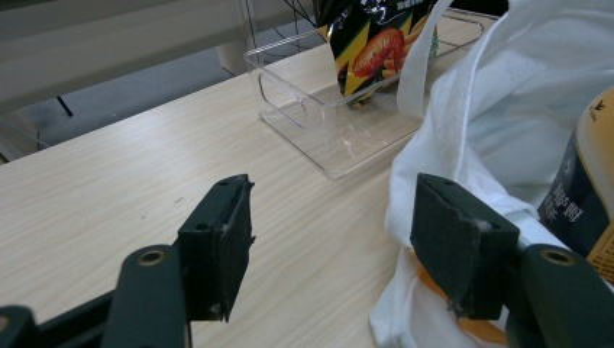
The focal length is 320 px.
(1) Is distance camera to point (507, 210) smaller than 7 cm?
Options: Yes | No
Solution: No
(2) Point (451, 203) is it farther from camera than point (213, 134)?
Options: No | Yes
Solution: No
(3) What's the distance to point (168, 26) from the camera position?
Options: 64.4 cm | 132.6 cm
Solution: 132.6 cm
